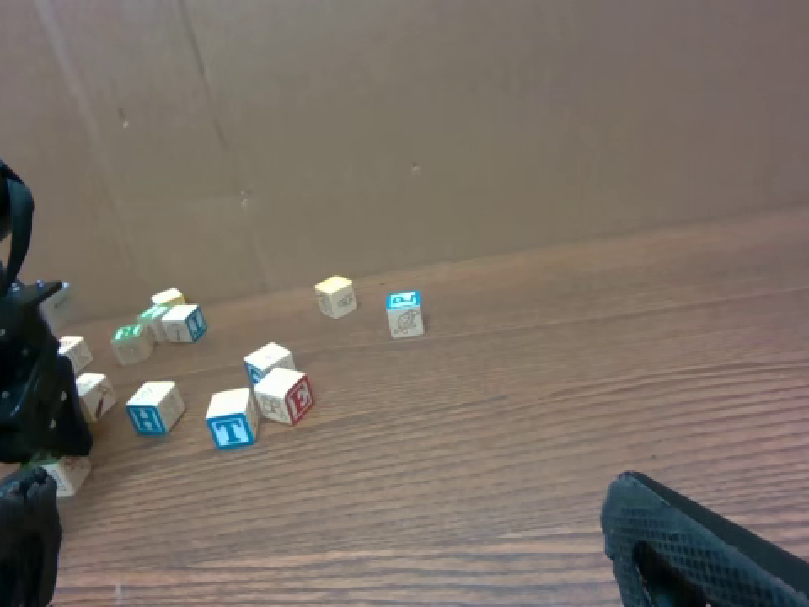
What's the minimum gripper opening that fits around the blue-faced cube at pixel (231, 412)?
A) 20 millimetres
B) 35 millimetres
B
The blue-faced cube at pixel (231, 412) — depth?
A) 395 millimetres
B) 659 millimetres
A
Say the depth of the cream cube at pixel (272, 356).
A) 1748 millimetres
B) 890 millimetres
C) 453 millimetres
C
